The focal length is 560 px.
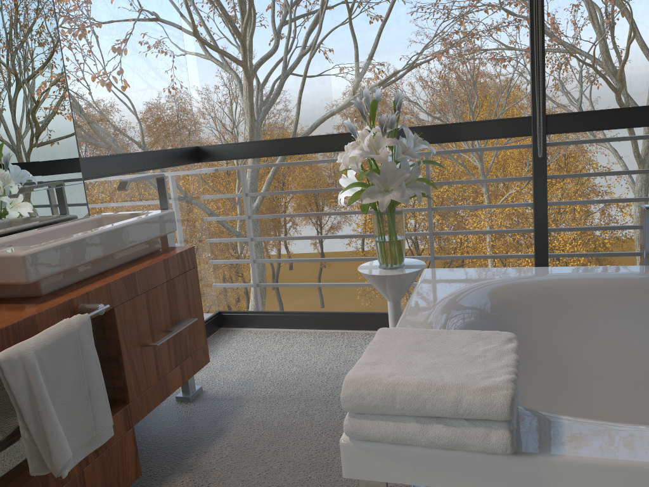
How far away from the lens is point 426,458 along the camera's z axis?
1.05 m

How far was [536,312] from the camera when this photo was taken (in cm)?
200

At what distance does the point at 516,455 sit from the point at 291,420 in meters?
1.33

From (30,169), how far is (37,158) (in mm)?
56

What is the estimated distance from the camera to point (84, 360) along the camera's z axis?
1.47m

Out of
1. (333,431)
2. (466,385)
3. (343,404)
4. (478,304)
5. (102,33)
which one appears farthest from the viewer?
(102,33)

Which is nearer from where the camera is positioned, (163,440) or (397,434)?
(397,434)

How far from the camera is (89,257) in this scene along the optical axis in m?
1.72

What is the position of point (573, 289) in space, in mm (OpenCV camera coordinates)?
(889, 184, 2007)

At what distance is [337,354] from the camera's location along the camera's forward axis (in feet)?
9.23

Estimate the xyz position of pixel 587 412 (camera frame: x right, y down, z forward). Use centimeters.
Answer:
(88, 59, 188)

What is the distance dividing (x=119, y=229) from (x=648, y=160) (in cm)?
1503

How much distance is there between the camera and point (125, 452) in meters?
1.76

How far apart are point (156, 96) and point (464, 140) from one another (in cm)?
332

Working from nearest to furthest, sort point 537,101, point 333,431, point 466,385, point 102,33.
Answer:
point 466,385 → point 333,431 → point 537,101 → point 102,33

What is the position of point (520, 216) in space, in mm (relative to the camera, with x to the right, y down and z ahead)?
(10836, -1181, 31148)

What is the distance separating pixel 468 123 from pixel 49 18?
1.87 m

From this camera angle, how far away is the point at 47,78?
211 cm

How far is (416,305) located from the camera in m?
1.86

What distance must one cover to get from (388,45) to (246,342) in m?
2.89

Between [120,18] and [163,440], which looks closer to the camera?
[163,440]

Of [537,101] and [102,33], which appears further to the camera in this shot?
[102,33]

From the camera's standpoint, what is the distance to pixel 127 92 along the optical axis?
15.8ft
